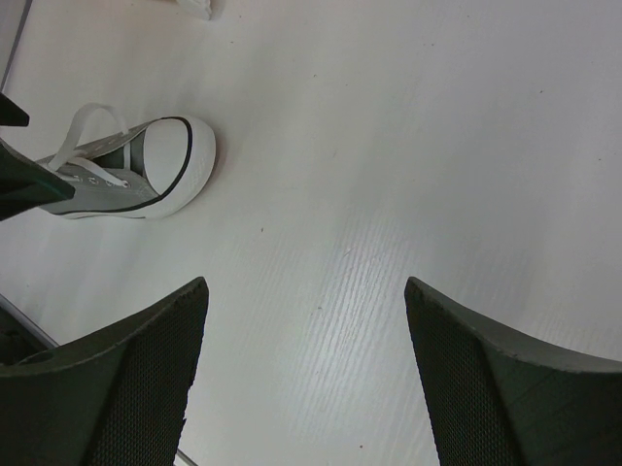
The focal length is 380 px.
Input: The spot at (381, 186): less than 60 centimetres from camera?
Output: Yep.
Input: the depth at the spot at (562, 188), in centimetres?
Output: I'd estimate 22.5 centimetres.
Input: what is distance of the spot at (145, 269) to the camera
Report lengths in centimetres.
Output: Looks like 37.7 centimetres.
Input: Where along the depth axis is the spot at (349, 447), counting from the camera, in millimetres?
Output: Depth: 261 millimetres.
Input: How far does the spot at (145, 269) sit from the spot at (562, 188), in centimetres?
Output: Close to 35.5 centimetres.
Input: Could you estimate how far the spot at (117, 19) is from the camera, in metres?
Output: Estimated at 0.463 metres.
